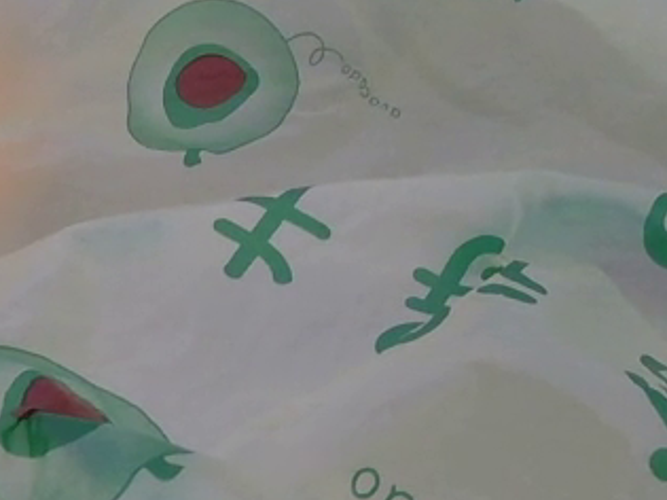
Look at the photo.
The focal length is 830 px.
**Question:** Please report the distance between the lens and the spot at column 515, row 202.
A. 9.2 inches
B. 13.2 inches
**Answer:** A

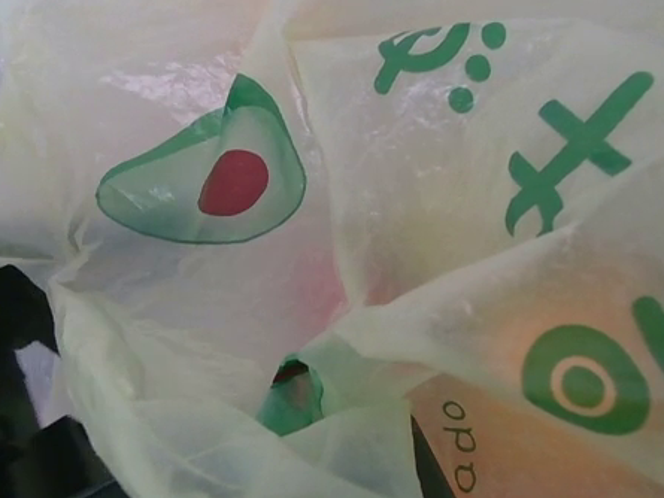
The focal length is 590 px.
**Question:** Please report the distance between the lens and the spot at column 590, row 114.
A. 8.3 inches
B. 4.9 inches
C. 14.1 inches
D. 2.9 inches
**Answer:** A

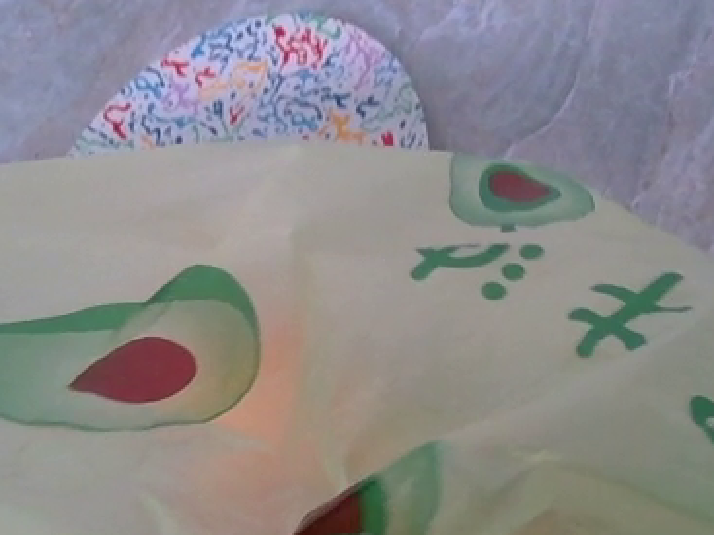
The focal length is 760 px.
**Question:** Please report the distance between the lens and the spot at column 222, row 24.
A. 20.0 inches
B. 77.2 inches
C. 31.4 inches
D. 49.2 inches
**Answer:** A

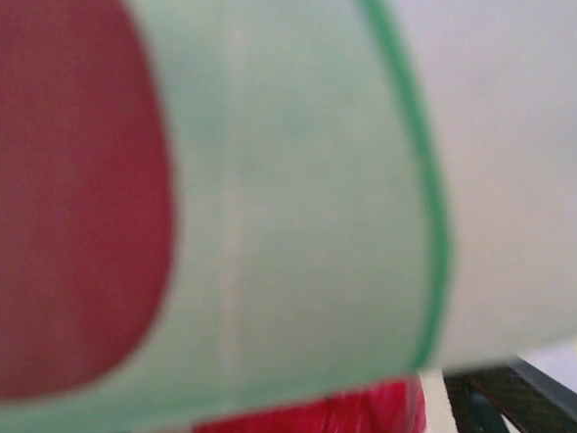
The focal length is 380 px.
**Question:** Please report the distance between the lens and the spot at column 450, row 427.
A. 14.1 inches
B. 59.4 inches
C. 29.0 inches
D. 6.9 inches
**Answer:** D

